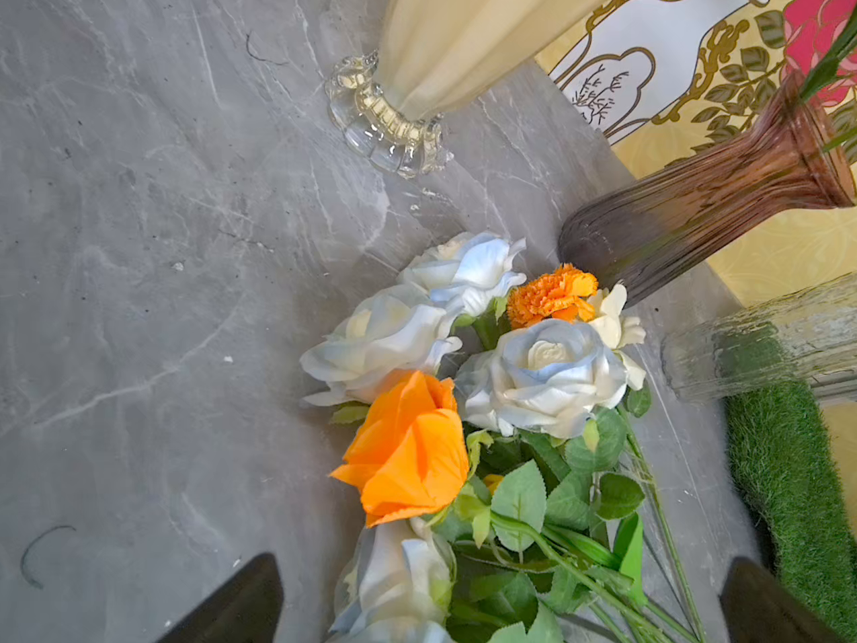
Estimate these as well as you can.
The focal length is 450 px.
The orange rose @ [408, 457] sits 104 mm from the gripper's fingertips.
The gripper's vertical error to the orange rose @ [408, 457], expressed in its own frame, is 45 mm down.
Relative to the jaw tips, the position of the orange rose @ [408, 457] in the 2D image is higher.
